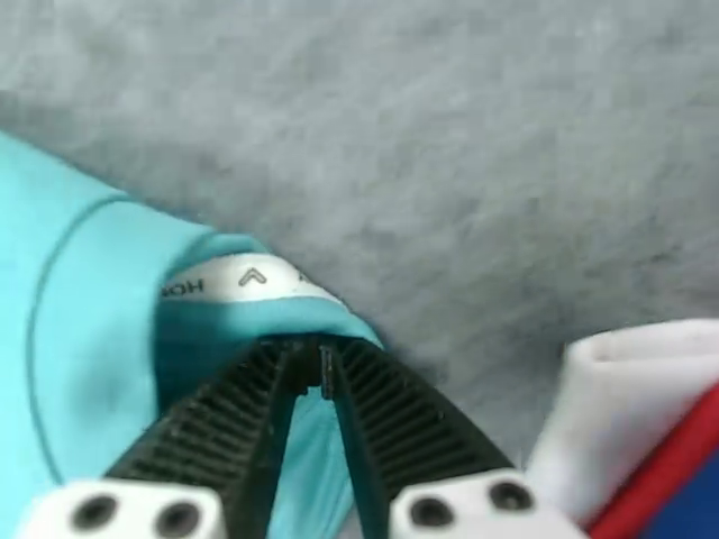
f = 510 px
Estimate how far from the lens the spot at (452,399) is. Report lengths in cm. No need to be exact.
~12 cm
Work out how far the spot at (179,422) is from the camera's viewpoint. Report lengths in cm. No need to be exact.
~9 cm
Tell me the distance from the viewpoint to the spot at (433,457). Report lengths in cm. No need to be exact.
~9 cm
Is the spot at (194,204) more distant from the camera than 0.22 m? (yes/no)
no
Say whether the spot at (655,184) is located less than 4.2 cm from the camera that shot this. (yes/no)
no
